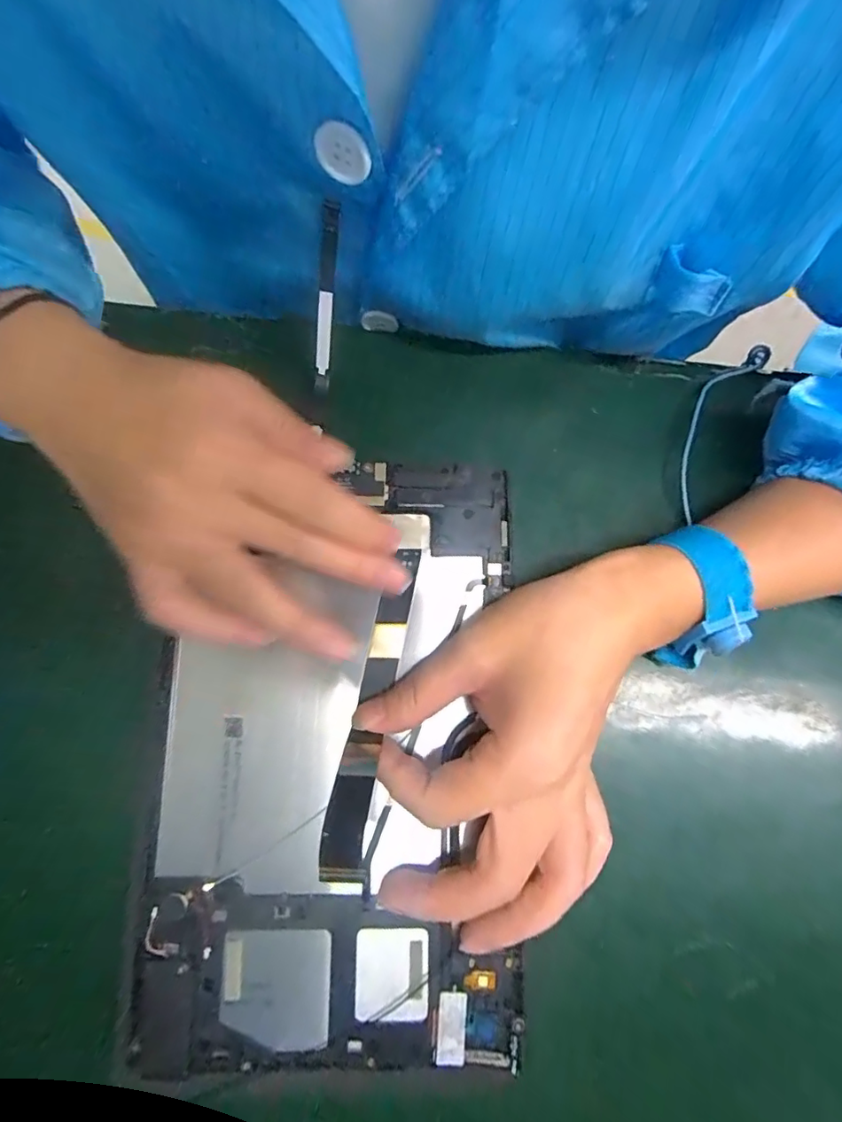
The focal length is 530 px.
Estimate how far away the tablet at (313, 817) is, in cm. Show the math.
Edge pixels: (358, 461), (377, 1072)
Real span ≈ 25.9 cm
Span in pixels = √((377 - 358)² + (1072 - 461)²) = 611 px
Distance = focal length · real span / span in pixels = 530 · 25.9 / 611 = 22.5 cm
